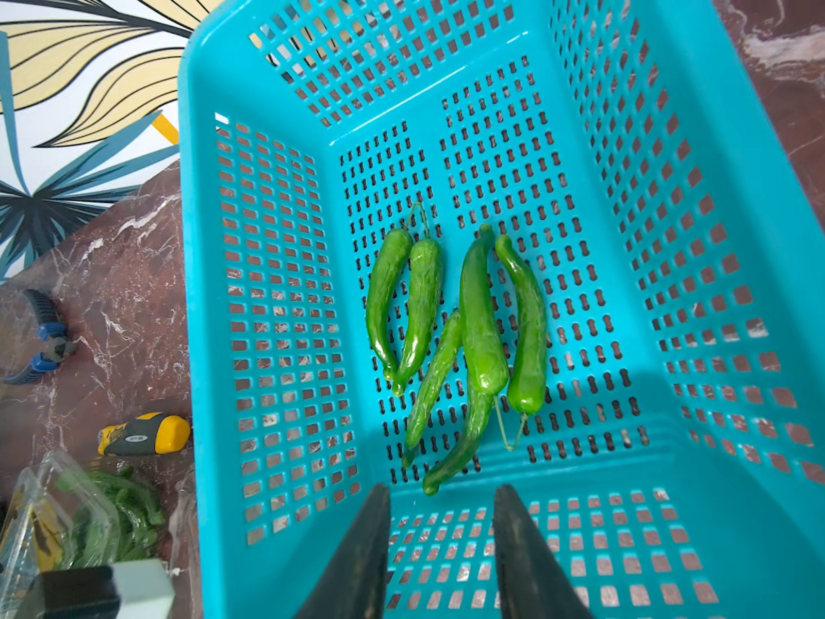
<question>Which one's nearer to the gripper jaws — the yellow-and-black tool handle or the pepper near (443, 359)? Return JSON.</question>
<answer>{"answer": "pepper"}</answer>
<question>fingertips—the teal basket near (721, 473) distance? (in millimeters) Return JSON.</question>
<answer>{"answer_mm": 133}</answer>
